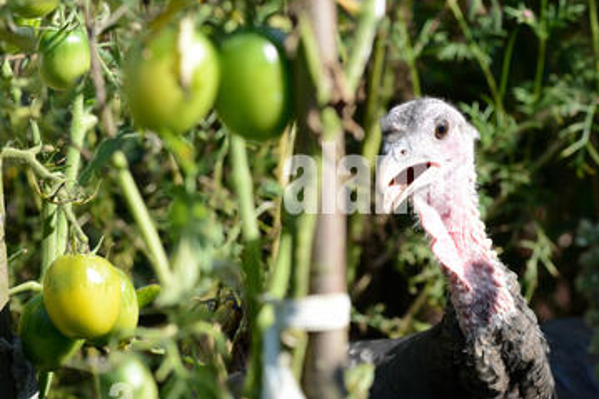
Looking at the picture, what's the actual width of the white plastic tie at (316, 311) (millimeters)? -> 21
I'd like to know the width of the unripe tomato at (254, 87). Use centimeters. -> 4.1
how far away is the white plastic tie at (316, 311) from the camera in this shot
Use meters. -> 0.838
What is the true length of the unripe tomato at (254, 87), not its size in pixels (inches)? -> 2.5
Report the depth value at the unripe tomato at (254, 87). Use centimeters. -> 83.5
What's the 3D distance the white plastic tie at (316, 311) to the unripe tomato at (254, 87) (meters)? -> 0.135
